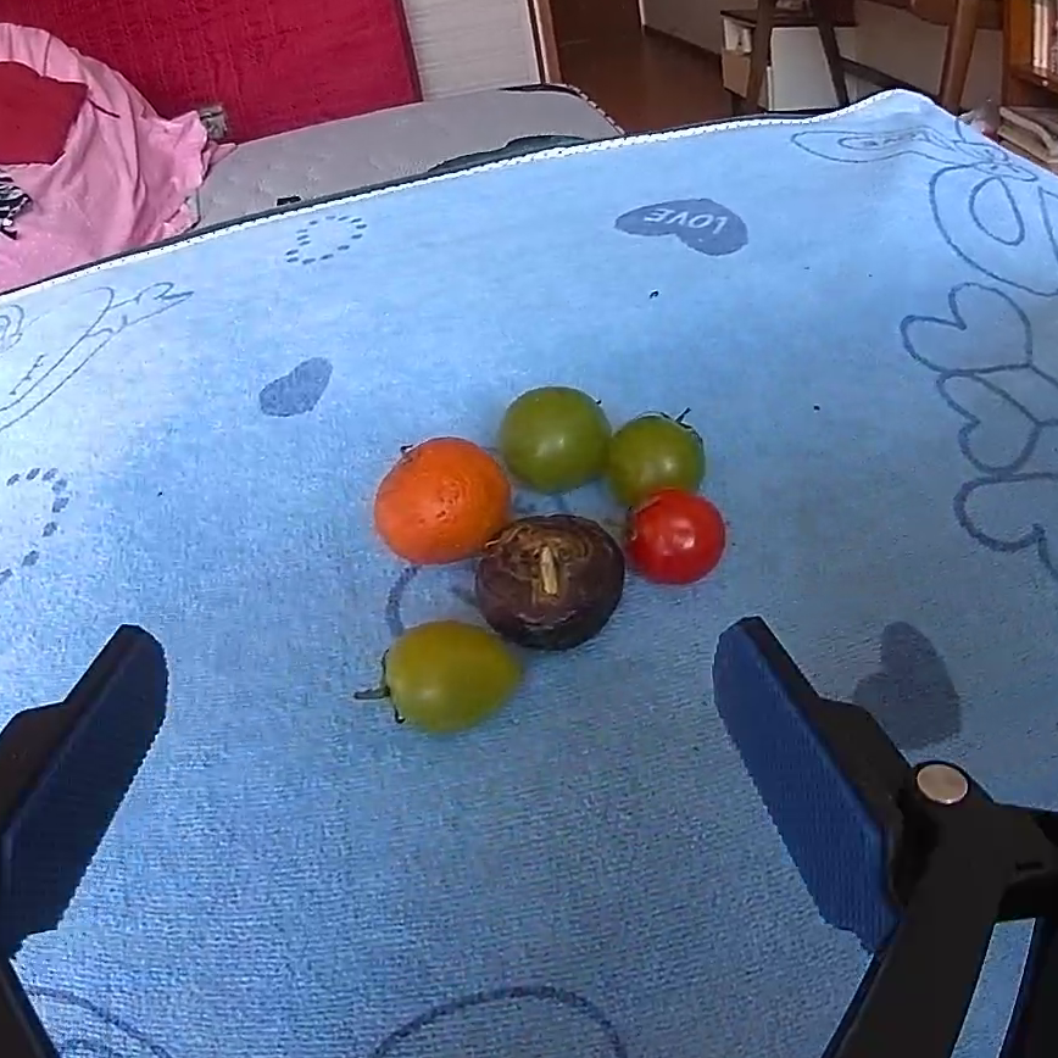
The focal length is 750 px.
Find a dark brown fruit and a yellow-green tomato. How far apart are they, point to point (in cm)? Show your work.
Dark brown fruit: pixel (545, 573), depth: about 18.4 cm
Yellow-green tomato: pixel (450, 672), depth: about 16.9 cm
Offset in the image plane: about 3.2 cm
Depth offset = 18.4 - 16.9 = 1.5 cm
Straight-line distance = sqrt(offset in the image plane^2 + depth offset^2) = sqrt(3.2^2 + 1.5^2) = 3.5 cm
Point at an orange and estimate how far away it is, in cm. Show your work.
Location: (444, 495)
Edge pixels: (394, 551), (487, 453)
Apparent size = sqrt((487 - 394)^2 + (551 - 453)^2) = 135 px
Physical size: about 3.8 cm
Depth = focal length * physical size / apparent size = 750 * 3.8 / 135 = 21.1 cm
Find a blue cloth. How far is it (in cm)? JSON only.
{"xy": [539, 952], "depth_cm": 12.9}
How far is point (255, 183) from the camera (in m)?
1.781
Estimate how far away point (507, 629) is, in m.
0.188
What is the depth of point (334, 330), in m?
0.346
